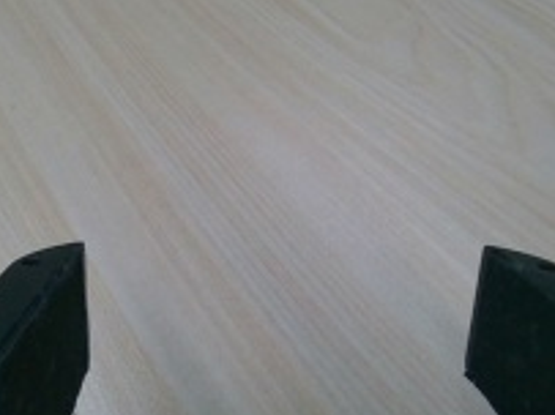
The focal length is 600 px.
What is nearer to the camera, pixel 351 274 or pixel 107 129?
pixel 351 274

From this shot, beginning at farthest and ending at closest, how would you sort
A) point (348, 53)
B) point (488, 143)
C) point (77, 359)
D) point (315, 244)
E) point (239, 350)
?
point (348, 53) → point (488, 143) → point (315, 244) → point (239, 350) → point (77, 359)

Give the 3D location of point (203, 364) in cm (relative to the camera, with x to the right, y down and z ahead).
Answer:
(-1.9, 3.9, 14.6)

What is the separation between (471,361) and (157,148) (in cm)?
12.3

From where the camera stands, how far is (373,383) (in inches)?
5.66

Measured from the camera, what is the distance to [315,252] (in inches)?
6.58

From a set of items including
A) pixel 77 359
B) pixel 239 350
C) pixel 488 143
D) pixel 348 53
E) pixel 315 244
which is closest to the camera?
pixel 77 359

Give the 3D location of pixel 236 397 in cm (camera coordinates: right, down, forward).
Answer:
(-1.0, 4.6, 14.1)

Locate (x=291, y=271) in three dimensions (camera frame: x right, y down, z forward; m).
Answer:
(0.003, 0.018, 0.163)

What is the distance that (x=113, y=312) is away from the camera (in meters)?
0.154

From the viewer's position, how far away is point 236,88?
0.687 ft

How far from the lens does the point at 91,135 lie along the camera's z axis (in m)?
0.196

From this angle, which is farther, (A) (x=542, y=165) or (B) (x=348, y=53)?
(B) (x=348, y=53)

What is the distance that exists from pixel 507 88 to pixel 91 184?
14.0cm

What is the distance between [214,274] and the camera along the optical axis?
16.2 cm

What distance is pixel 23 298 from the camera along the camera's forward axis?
0.074 metres

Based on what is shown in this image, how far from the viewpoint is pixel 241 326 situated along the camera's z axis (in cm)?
15.3

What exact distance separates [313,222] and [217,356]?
0.049 m

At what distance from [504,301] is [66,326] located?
0.066 metres

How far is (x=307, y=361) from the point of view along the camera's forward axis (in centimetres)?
14.7

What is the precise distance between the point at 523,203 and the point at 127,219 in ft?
0.378

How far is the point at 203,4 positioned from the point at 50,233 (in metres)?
0.120

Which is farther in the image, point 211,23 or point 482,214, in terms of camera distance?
point 211,23
